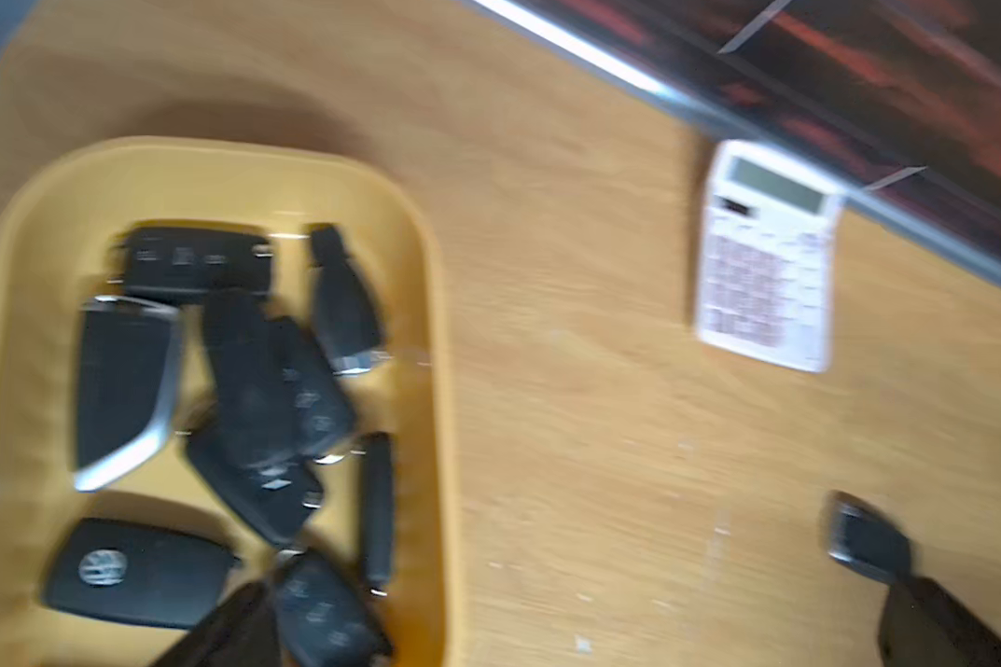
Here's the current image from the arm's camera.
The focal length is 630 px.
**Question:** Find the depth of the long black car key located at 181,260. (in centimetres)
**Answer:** Around 30.9 centimeters

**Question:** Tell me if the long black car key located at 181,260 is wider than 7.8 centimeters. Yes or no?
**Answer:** No

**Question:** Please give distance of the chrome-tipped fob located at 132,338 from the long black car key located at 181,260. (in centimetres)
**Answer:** Around 4.1 centimeters

